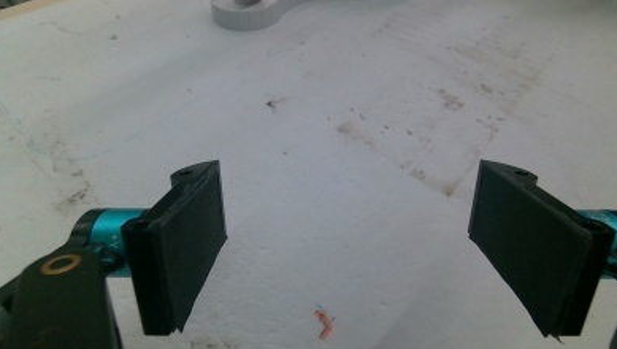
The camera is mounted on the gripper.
1. Do you think the surface at 552,232 or the surface at 216,124 is closer to the camera?
the surface at 552,232
2. Could you figure out which of the surface at 368,172 and the small red scrap @ 325,324 is farther away?
the surface at 368,172
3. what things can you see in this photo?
a pair of gripper fingers, a scuffed pale surface, a small scrap or mark near the bottom, and part of a rounded object at the top edge.
4. Nearer to camera: the surface at 489,89, or the surface at 498,191?
the surface at 498,191
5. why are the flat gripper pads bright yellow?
they aren't yellow, the flat gripper pads are black.
6. Camera distance of the surface at 560,260? In centimeters, please.
7.0 centimetres
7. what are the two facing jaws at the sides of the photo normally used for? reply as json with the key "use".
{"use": "gripping and holding objects"}
